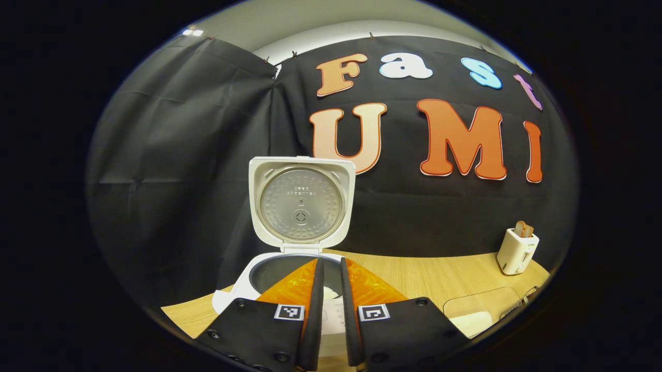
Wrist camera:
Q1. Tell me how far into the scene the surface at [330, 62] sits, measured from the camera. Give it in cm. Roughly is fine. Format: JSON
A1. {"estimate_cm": 65}

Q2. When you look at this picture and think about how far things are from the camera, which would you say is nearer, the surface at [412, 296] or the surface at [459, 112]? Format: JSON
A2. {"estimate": "surface at [412, 296]"}

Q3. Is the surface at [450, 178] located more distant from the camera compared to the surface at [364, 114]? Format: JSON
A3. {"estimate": false}

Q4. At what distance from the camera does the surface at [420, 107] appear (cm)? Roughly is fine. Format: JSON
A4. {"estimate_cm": 47}

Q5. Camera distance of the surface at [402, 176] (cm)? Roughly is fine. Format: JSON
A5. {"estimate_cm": 55}

